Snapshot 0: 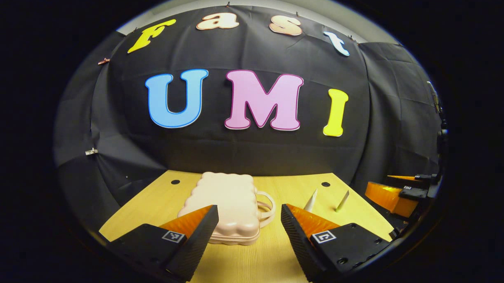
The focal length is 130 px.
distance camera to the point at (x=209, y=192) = 38 cm
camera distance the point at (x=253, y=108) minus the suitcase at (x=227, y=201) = 23 cm
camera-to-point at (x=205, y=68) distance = 50 cm
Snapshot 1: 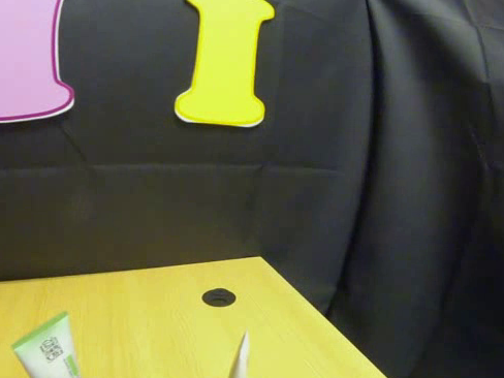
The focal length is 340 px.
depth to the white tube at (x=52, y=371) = 18 cm
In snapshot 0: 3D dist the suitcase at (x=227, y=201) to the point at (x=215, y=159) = 35 cm
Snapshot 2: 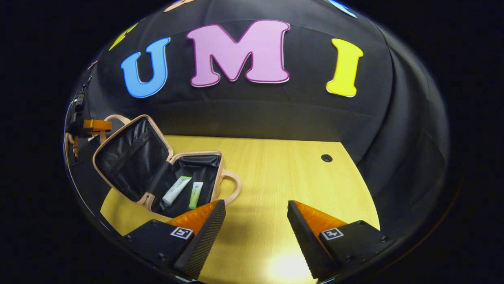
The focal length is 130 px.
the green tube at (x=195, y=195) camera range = 37 cm
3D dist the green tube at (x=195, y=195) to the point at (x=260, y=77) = 50 cm
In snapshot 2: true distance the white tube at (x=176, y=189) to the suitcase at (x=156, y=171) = 11 cm
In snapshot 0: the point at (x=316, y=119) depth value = 63 cm
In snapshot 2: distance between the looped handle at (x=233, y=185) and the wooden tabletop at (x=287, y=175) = 20 cm
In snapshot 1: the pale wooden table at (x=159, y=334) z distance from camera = 39 cm
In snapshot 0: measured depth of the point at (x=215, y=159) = 67 cm
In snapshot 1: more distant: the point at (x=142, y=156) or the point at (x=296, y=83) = The point at (x=296, y=83)
